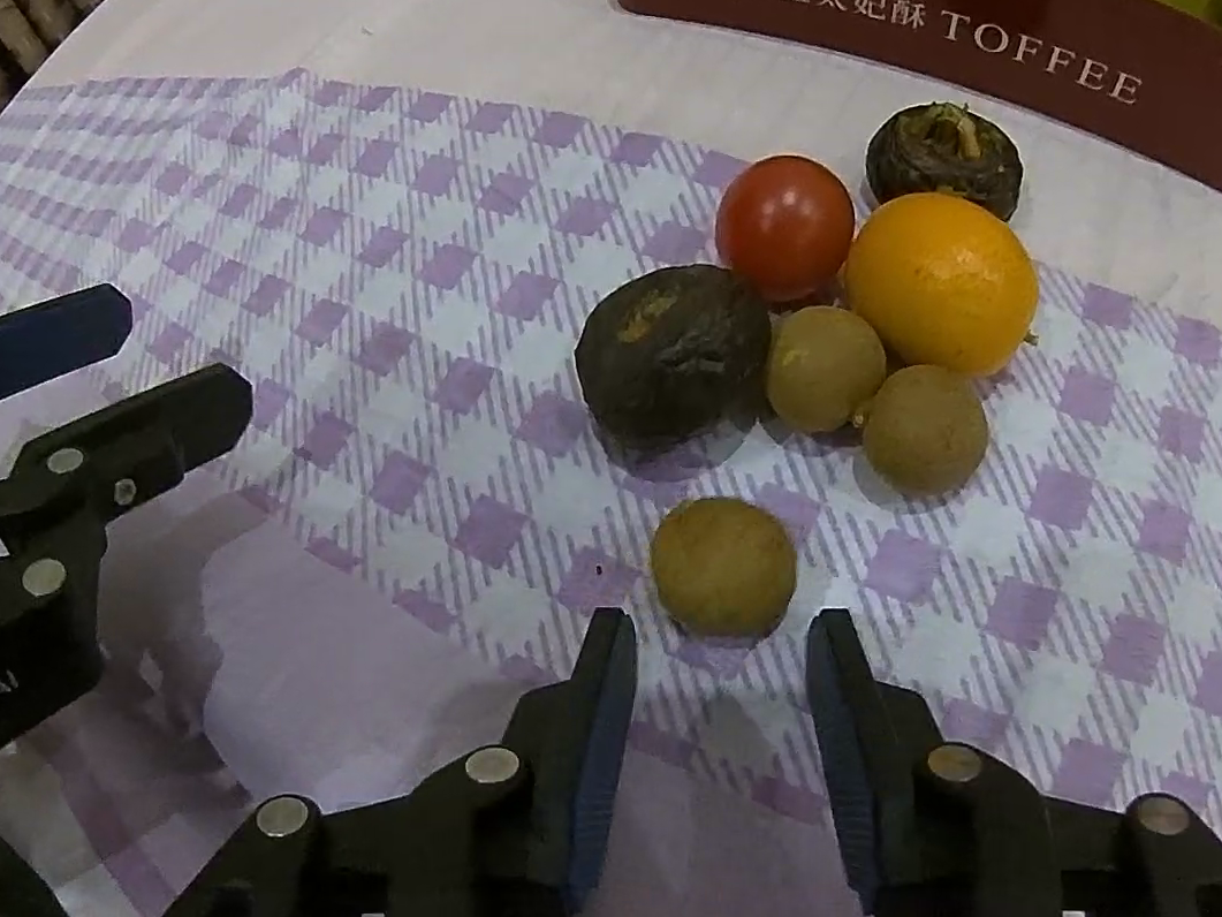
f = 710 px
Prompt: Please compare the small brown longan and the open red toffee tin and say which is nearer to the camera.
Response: Between the small brown longan and the open red toffee tin, the one closer to the camera is the small brown longan.

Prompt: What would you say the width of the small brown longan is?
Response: The span of the small brown longan from edge to edge is 25 millimeters.

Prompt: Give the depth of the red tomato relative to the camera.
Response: From where the picture was taken, the red tomato is about 138 millimeters away.

